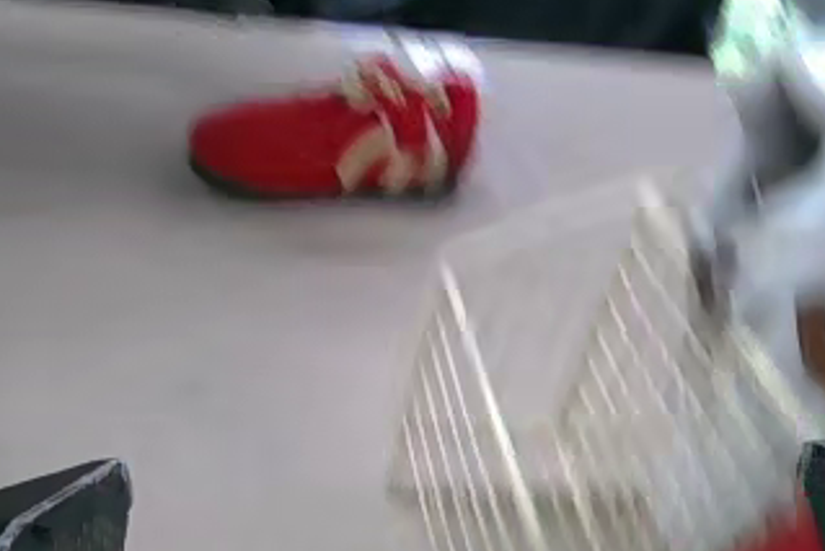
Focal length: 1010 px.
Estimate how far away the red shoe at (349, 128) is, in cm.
52.1
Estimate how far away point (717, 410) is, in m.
0.281
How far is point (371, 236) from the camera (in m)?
0.513
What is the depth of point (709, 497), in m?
0.285
